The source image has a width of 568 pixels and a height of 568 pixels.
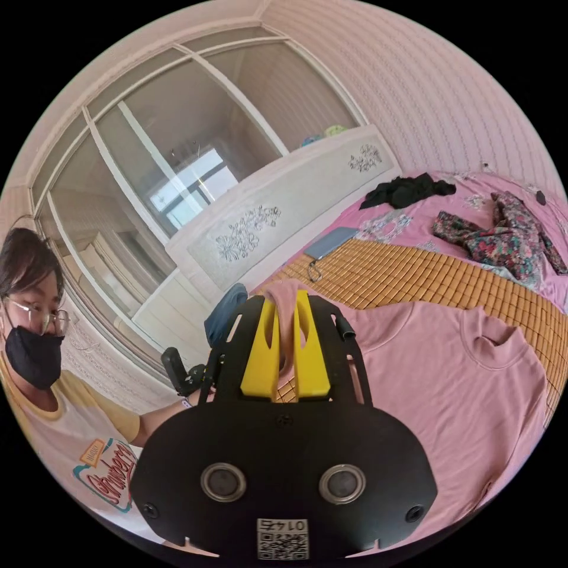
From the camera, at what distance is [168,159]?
0.774 metres

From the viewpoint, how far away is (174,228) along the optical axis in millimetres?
934

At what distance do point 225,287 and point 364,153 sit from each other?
144.3 cm

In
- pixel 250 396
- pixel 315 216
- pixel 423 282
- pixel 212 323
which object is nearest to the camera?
pixel 250 396

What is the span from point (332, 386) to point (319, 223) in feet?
3.613

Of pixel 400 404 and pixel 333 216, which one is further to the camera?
pixel 333 216

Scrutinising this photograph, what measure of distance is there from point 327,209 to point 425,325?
94.3cm

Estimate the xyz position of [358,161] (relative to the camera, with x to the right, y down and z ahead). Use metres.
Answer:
(0.573, -0.963, 0.957)

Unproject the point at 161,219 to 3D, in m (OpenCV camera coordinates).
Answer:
(-0.811, -0.466, 0.886)

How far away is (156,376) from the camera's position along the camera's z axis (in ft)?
3.989

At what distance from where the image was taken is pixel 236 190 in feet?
2.813

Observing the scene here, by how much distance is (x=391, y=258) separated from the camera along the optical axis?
544 millimetres

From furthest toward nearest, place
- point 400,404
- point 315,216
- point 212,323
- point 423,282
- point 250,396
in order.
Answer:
point 315,216 → point 212,323 → point 423,282 → point 400,404 → point 250,396

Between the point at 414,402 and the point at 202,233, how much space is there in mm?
1126

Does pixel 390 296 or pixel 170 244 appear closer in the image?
pixel 390 296

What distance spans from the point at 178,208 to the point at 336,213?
41.91 inches

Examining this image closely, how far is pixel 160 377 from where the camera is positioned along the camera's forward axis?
124.2cm

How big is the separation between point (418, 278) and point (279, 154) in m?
1.119

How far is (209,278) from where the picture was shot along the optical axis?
3.175 feet

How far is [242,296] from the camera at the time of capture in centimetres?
70.0

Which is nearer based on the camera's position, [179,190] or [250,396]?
[250,396]

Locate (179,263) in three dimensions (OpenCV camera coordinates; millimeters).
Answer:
(-626, -159, 897)

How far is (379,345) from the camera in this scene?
0.336 metres
